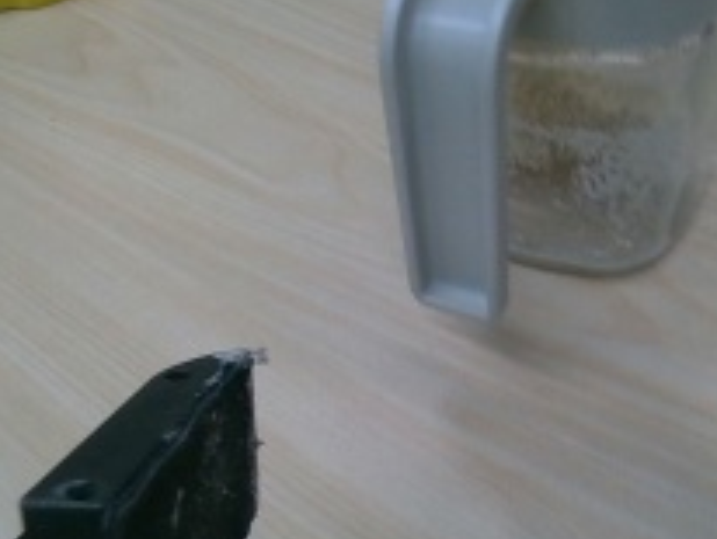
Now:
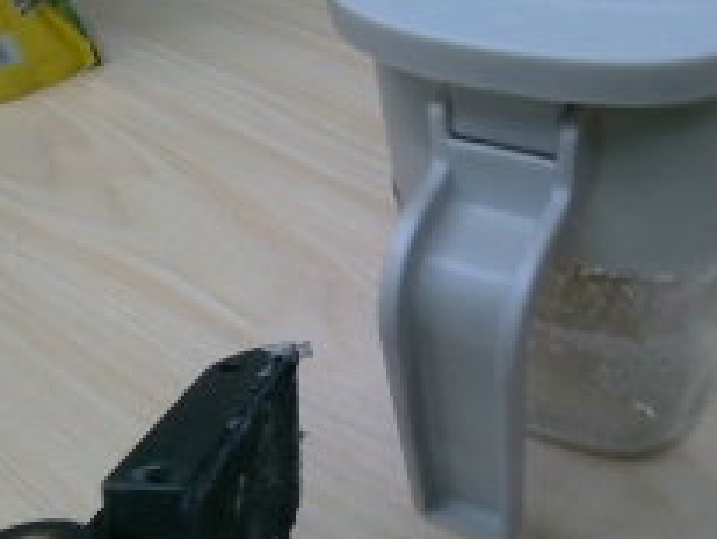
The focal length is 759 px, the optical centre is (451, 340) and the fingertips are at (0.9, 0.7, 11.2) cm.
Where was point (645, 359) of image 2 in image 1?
[620, 156]
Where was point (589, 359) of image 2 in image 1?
[570, 160]
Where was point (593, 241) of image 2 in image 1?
[568, 20]
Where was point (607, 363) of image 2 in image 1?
[586, 162]
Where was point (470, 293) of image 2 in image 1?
[455, 42]
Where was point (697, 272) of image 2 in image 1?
[666, 51]
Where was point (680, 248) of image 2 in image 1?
[650, 24]
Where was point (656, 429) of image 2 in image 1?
[636, 244]
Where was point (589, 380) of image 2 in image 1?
[571, 185]
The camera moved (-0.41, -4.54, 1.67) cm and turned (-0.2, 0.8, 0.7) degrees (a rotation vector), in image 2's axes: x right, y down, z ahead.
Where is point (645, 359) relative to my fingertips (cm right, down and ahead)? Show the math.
Same point in image 1: (620, 156)
Lens distortion: small
Without the rotation = (620, 156) rotated by (0.2, -0.8, -0.7) degrees = (607, 152)
Parallax in y = 152 − 359 = -207 px
Pixels from centre = 152 − 340 = -188 px
Depth = (focal length × move down − pixels from centre × move ahead) / parallax = (759 × (-4.54) − (-188) × 1.67) / (-207) = (-3445.86 − (-313.96)) / (-207) = -3131.9 / (-207) = 15.1 cm
Right of the camera = (x − centre x) × depth / focal length = (645 − 451) × 15.1 / 759 = 3.9 cm
Down from the camera = (y − centre y) × depth / focal length = (359 − 340) × 15.1 / 759 = 0.4 cm
From the fingertips = (right, down, depth) − fingertips = (3.9, 0.4, 15.1) − (0.9, 0.7, 11.2) = (3.0, -0.3, 3.9) cm
Between the fingers? no
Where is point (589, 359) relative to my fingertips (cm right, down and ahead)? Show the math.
Same point in image 1: (570, 160)
Lens distortion: small
Without the rotation = (570, 160) rotated by (0.2, -0.8, -0.7) degrees = (557, 156)
Parallax in y = 156 − 359 = -203 px
Pixels from centre = 156 − 340 = -184 px
Depth = (focal length × move down − pixels from centre × move ahead) / parallax = (759 × (-4.54) − (-184) × 1.67) / (-203) = (-3445.86 − (-307.28)) / (-203) = -3138.58 / (-203) = 15.5 cm
Right of the camera = (x − centre x) × depth / focal length = (589 − 451) × 15.5 / 759 = 2.8 cm
Down from the camera = (y − centre y) × depth / focal length = (359 − 340) × 15.5 / 759 = 0.4 cm
From the fingertips = (right, down, depth) − fingertips = (2.8, 0.4, 15.5) − (0.9, 0.7, 11.2) = (1.9, -0.3, 4.3) cm
Between the fingers? no
